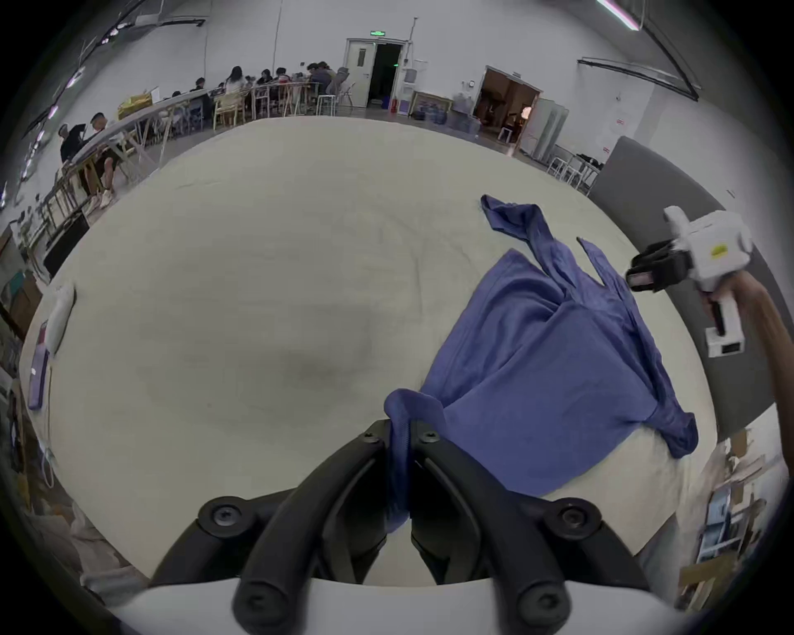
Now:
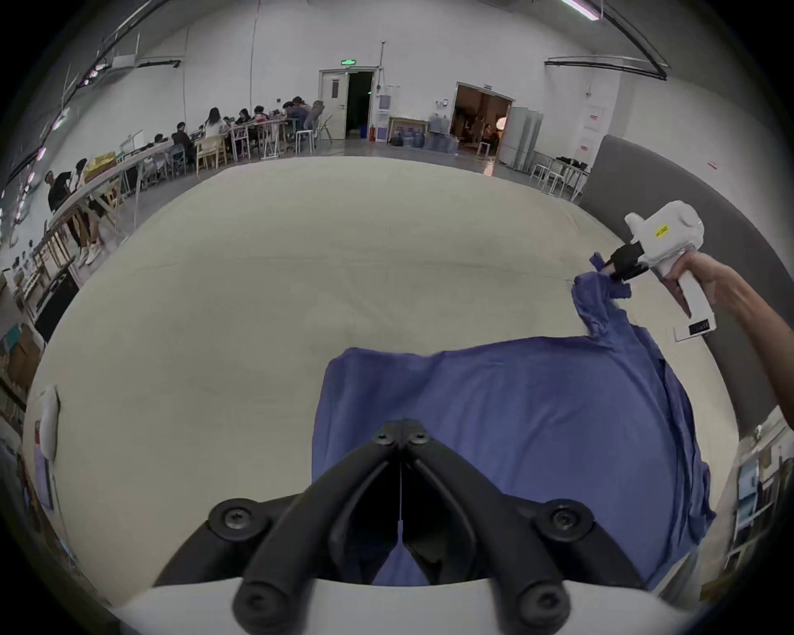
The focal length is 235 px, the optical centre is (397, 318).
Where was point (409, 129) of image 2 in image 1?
[432, 105]
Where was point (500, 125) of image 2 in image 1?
[524, 114]
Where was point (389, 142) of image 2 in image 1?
[411, 116]
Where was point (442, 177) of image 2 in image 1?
[461, 148]
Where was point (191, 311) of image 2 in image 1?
[238, 211]
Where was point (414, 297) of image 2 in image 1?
[433, 219]
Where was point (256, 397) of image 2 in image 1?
[300, 263]
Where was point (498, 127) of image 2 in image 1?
[523, 116]
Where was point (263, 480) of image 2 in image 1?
[298, 320]
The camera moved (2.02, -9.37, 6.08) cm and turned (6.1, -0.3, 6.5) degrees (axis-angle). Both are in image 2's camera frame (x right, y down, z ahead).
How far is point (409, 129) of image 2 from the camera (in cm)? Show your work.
Match in image 1: (432, 105)
Lens distortion: too large to triangulate
Depth ≈ 463.3 cm
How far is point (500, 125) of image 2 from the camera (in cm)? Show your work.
Match in image 1: (524, 114)
Lens distortion: too large to triangulate
Depth ≈ 507.7 cm
